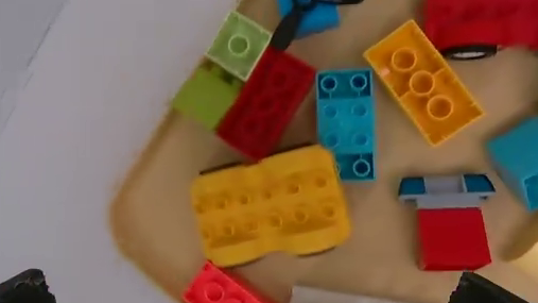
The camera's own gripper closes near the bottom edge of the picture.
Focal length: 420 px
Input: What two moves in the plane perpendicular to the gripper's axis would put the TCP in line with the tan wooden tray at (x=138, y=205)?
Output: Left: 7.8 cm and down: 9.6 cm.
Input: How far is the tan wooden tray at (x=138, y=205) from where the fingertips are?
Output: Around 21.4 cm.
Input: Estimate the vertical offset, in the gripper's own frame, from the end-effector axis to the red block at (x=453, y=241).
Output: Down: 6.8 cm.
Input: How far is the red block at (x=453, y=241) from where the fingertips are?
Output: Around 16.3 cm.
